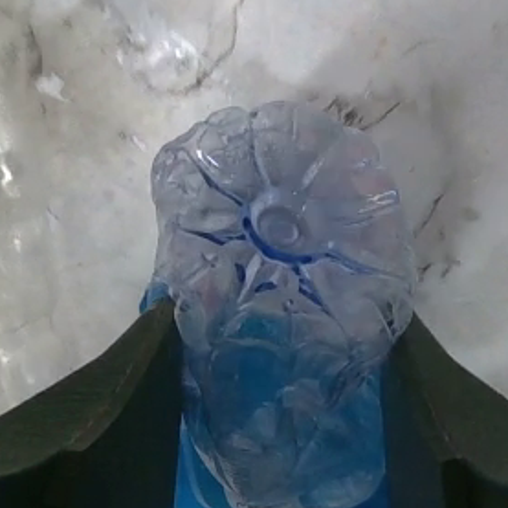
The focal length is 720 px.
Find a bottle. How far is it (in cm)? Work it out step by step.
Position in the image: (283, 261)
Opposite edges: (176, 312), (409, 312)
Size in pixels = 409 − 176 = 233 px
True size ≈ 4.1 cm
Distance = focal length × true size ÷ size in pixels = 720 × 4.1 ÷ 233 = 12.7 cm
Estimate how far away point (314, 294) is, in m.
0.125
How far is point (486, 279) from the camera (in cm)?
20.0
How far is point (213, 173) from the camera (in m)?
0.129
